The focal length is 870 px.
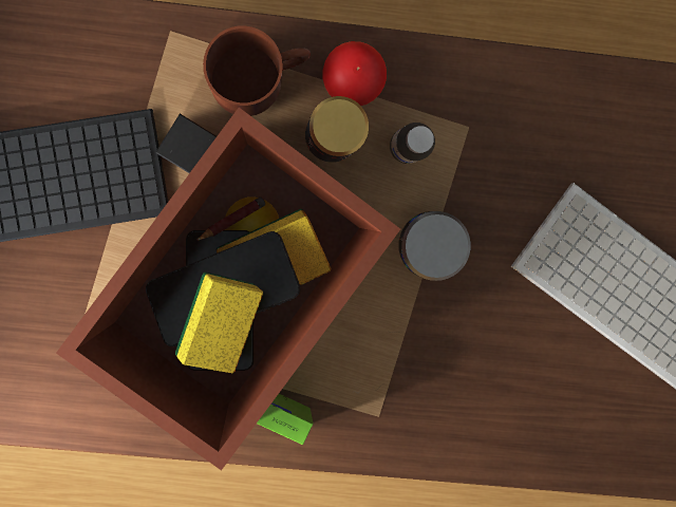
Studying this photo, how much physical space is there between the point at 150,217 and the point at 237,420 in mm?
295

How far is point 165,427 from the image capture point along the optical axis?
0.854m

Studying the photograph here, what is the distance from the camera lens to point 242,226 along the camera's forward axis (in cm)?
100.2

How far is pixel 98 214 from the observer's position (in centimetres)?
104.2

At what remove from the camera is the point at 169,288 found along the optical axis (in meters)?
0.923

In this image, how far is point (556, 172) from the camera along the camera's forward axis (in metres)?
1.098

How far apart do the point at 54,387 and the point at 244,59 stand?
0.466 metres

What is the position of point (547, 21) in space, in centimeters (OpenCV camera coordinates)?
(48.0, -53.1, 198.7)

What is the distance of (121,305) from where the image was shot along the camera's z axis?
3.244 ft

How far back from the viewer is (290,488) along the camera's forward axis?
6.534ft

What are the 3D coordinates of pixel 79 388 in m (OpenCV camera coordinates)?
(-0.319, 0.166, 1.064)

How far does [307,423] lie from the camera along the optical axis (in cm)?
100.4

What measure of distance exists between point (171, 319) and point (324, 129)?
265 mm

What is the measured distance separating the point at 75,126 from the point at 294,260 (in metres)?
0.324

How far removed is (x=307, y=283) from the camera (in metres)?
1.076

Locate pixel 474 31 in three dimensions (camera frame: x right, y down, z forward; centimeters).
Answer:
(31.1, -50.6, 197.5)

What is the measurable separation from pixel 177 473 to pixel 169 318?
115.1cm
